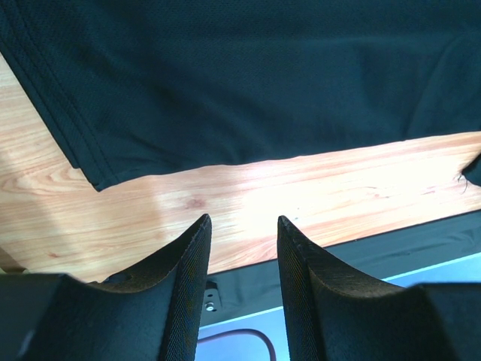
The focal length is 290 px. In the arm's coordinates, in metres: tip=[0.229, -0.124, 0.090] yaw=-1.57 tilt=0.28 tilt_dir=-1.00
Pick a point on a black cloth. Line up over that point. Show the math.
Black cloth: at (147, 86)
Going straight down, the gripper lands at: (218, 141)
Offset right in the picture ~ -0.039 m
Offset up in the picture ~ 0.043 m
Picture right, in the arm's axes = (cos(yaw), sin(yaw)) = (cos(-1.57), sin(-1.57)) = (0.001, -1.000)
Picture up, in the arm's axes = (-sin(yaw), cos(yaw)) = (1.000, 0.001)
Move = offset right * picture right + offset up * picture up = -0.039 * (0.001, -1.000) + 0.043 * (1.000, 0.001) = (0.043, 0.039) m
Target = tip + move = (0.229, -0.124) + (0.043, 0.039) = (0.272, -0.085) m
Distance to move = sqrt(0.043**2 + 0.039**2) = 0.058 m
Already lined up (within 0.02 m)? 0.058 >= 0.02, so no
